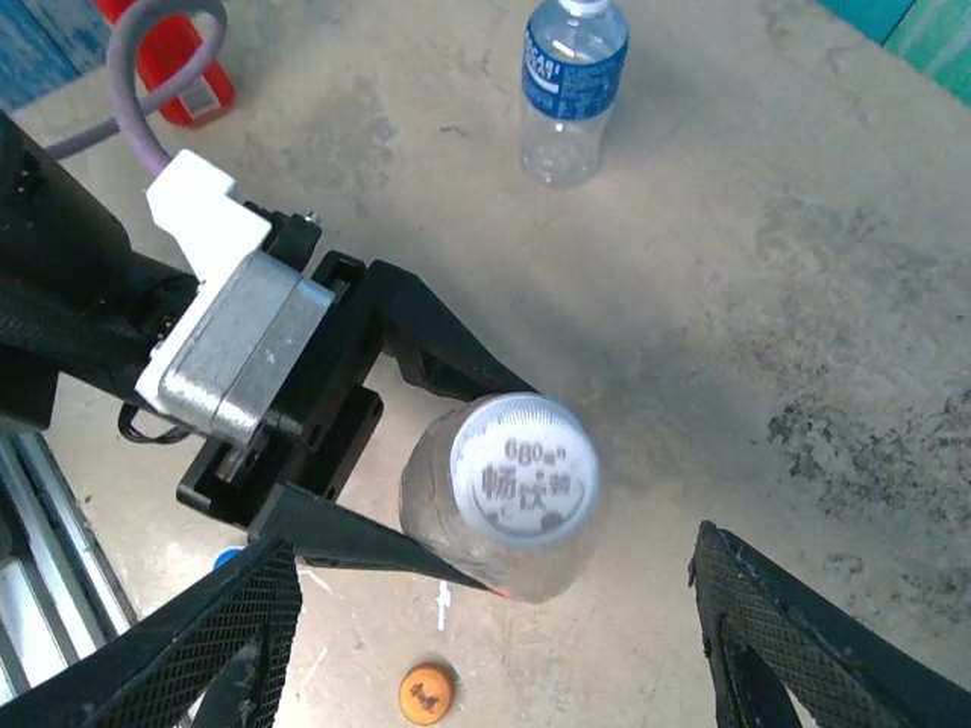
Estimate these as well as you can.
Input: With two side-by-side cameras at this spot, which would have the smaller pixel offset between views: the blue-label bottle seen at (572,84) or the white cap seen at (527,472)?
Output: the blue-label bottle
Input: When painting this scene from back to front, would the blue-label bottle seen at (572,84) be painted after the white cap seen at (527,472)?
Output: no
